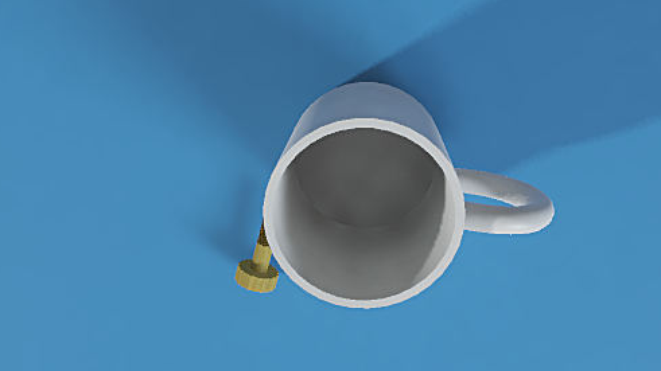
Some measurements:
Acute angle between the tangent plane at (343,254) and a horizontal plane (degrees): 90
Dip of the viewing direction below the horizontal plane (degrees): 73
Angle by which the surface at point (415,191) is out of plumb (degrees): 89
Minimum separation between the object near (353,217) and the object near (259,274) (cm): 0.7
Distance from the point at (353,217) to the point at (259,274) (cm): 4.9
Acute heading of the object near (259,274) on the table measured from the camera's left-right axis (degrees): 74
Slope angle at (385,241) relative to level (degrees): 90
